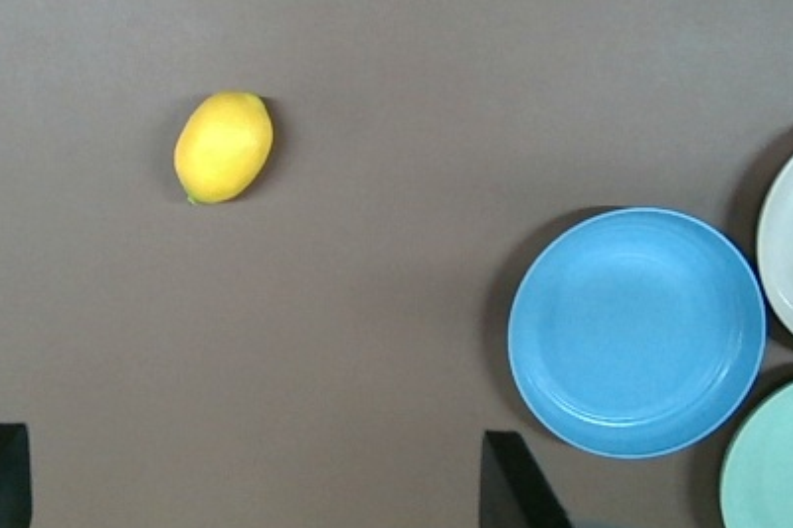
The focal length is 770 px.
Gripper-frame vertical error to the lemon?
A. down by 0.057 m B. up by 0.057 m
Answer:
B.
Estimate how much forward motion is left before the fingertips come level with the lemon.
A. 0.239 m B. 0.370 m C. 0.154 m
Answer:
B.
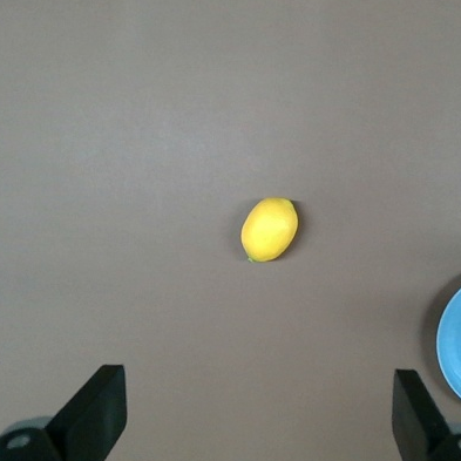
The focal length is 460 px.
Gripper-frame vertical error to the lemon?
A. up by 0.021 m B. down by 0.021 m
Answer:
A.
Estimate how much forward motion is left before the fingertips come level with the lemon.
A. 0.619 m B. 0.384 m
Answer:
B.
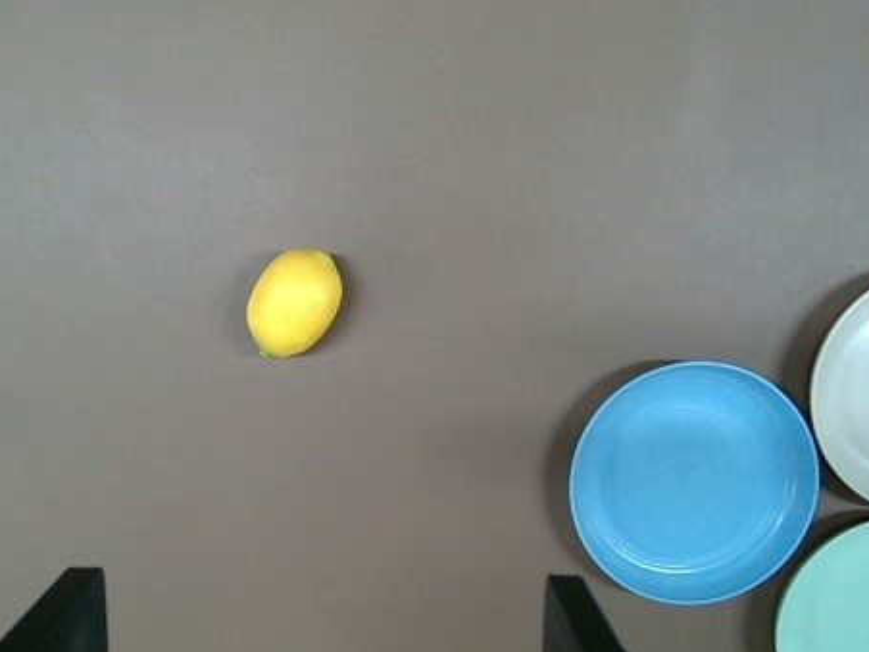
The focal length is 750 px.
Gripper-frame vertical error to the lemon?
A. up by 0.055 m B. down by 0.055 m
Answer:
A.
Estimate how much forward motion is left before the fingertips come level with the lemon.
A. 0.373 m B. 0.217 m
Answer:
A.
